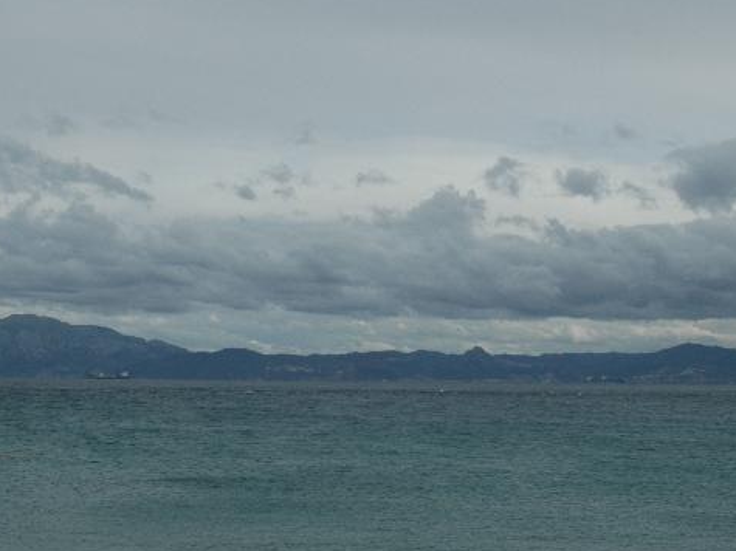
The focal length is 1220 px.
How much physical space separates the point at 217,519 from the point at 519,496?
18737 mm

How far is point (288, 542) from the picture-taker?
45.6 m

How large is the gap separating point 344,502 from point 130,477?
1710 centimetres

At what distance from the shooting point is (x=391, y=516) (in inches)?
2150

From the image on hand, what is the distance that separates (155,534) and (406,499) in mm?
17713

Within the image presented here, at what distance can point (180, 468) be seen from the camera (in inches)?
3067

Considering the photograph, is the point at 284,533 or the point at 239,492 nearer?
the point at 284,533

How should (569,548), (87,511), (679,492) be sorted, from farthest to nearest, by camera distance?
(679,492), (87,511), (569,548)

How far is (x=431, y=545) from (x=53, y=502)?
21.0 metres

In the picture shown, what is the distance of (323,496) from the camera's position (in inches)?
2429

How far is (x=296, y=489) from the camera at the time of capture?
64.4 meters

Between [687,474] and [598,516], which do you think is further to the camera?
[687,474]

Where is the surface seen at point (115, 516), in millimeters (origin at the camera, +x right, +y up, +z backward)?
(-10980, -10484, -53010)

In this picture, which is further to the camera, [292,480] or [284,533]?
[292,480]

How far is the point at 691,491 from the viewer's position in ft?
220

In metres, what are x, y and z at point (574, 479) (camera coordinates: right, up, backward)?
(12.28, -12.16, -73.22)

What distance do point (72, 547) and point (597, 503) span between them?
27321 millimetres

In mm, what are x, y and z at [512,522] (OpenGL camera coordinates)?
(6289, -10804, -53578)

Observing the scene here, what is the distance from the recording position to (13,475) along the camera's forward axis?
70057mm

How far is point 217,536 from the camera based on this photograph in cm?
4673

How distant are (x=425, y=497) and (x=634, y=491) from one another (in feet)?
39.9

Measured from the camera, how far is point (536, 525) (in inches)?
2072

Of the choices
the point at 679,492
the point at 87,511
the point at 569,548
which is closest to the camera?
the point at 569,548
